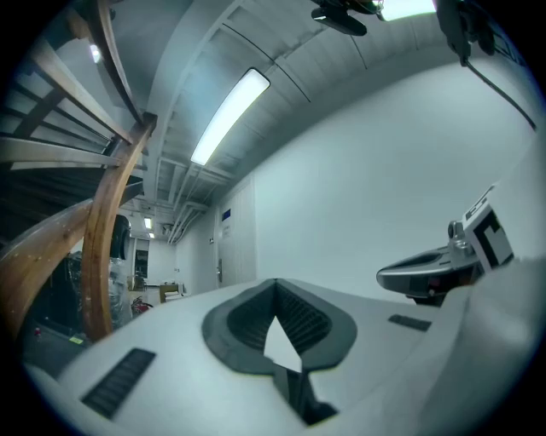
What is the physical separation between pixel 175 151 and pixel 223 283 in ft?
5.787

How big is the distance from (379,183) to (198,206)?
2.423 m

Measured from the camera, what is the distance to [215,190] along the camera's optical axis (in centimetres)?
204.5

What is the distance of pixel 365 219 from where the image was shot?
572 millimetres

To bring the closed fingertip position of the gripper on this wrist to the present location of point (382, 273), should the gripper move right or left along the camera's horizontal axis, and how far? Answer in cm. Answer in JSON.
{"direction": "right", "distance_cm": 14.5}

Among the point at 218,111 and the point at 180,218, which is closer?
the point at 218,111

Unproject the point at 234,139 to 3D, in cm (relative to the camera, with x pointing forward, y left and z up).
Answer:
(130.0, 47.0, 90.2)

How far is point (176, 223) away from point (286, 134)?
10.026ft

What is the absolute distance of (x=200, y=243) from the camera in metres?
2.210

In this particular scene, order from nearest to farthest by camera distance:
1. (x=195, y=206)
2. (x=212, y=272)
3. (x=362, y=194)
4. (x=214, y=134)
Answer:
(x=362, y=194) → (x=214, y=134) → (x=212, y=272) → (x=195, y=206)

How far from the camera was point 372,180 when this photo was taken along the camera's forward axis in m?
0.569

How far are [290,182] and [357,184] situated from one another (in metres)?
0.470

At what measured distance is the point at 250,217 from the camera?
122.4cm

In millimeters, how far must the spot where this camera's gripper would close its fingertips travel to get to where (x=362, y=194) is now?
688

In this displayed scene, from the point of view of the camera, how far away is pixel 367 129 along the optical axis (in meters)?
0.597

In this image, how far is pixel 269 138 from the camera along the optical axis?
1.245 meters

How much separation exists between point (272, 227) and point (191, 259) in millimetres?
2708

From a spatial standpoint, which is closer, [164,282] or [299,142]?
[299,142]

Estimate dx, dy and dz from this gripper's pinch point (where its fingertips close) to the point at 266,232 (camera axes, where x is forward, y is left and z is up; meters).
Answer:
(0.929, 0.080, -0.068)

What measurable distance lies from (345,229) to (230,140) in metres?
1.469

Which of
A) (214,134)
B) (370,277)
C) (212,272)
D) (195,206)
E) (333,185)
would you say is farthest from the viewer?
(195,206)

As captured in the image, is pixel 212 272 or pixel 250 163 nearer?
pixel 250 163

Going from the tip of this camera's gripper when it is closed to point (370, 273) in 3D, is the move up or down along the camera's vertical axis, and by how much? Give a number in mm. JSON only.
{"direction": "down", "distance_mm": 216}

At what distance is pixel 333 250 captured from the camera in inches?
26.00

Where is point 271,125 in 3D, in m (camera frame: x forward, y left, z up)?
(1.206, 0.040, 0.993)

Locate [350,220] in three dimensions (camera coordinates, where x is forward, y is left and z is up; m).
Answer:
(0.625, -0.394, -0.016)

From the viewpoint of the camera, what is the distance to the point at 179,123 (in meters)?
0.970
